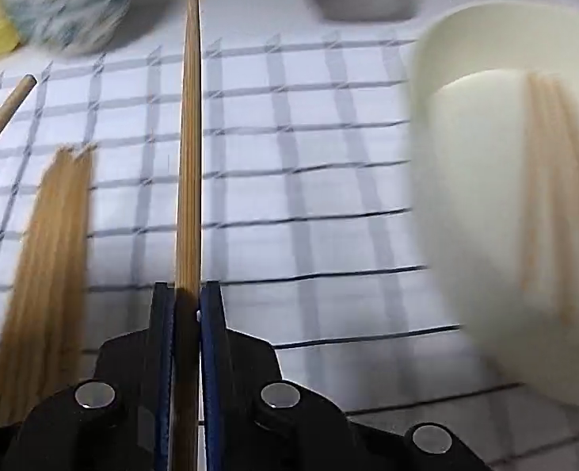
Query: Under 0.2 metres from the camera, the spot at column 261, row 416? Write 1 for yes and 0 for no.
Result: 1
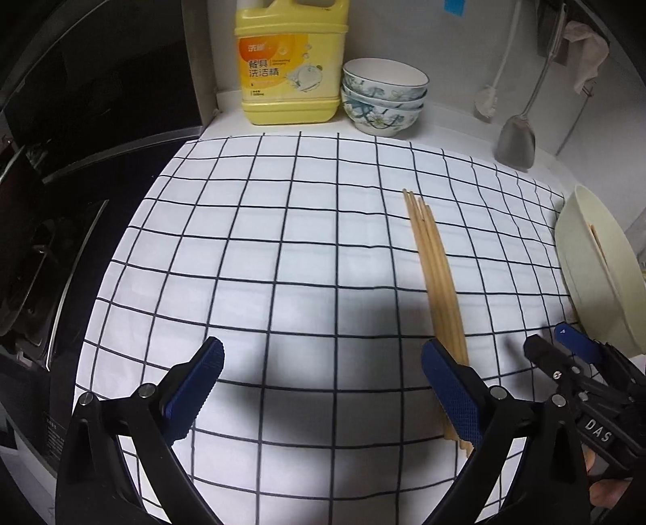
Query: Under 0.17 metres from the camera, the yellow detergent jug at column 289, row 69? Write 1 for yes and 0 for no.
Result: 0
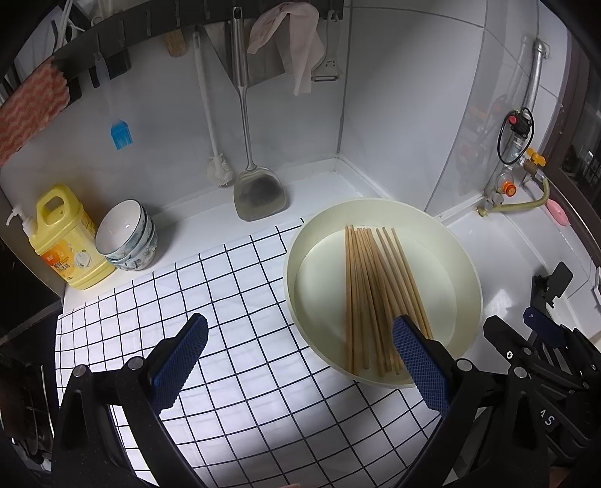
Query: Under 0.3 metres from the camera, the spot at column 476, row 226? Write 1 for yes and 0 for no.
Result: 0
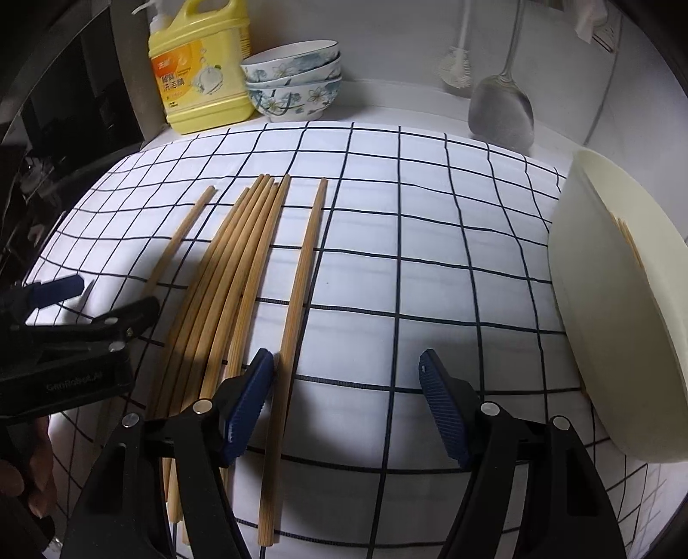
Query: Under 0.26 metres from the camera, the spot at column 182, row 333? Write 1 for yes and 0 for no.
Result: 1
